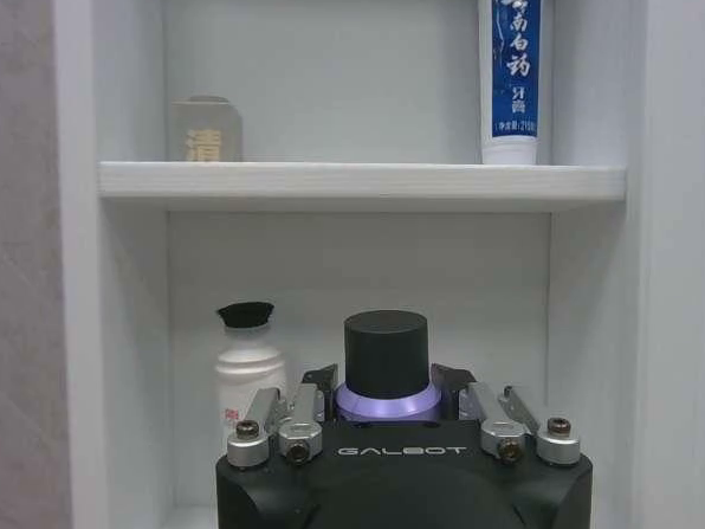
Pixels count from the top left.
- Tell me how far into the scene the small jar at x=205, y=128 sits, measured from the camera. Report lengths in mm. Just the number.
= 261
- Give me the direct distance from the small jar at x=205, y=128 to the white bottle at x=248, y=375. Report lengths in mm. Just the number.
= 139
- Distance of point x=703, y=526 from the lens in mm? Just the number.
= 221
- Out of the blue-and-white tube at x=511, y=72 and point x=176, y=427, which is closer in?
= blue-and-white tube at x=511, y=72
- How far does the camera sit from the white bottle at x=248, y=375 in mm? Just the number.
= 257
- Is it more than 300 millimetres from the camera to point x=76, y=150?
= No.
- Point x=579, y=411 further away than point x=689, y=374?
= Yes.
- does the camera sit more than 100 millimetres from point x=649, y=445
= Yes.
